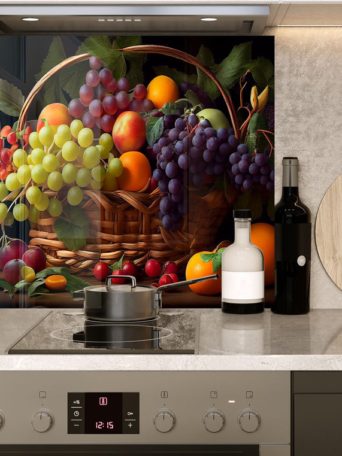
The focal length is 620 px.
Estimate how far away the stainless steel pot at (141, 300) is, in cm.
154.0
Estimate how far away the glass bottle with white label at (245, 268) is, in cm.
165.5
